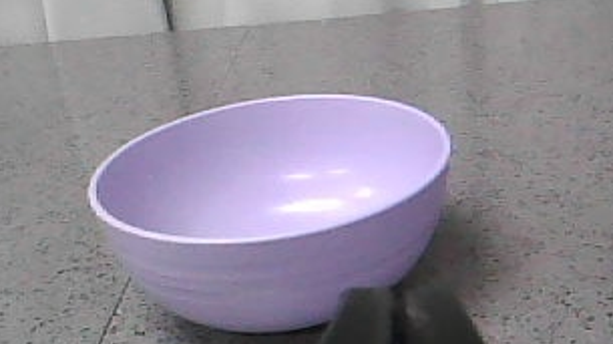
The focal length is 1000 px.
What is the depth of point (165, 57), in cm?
72.0
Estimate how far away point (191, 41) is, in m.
0.755
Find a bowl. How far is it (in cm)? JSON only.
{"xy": [262, 208], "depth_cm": 42.2}
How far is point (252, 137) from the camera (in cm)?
42.7
